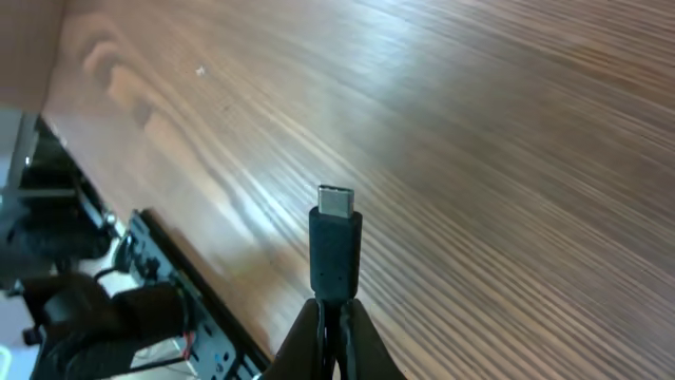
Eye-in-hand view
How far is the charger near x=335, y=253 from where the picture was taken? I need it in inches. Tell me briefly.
Somewhere near 3.3 inches.
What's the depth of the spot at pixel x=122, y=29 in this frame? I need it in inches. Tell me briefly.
Estimated at 19.4 inches.
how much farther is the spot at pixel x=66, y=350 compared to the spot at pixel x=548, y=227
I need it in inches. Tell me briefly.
Looks like 1.4 inches.
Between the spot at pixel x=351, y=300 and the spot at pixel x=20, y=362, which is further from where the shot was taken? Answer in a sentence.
The spot at pixel x=20, y=362 lies farther out.
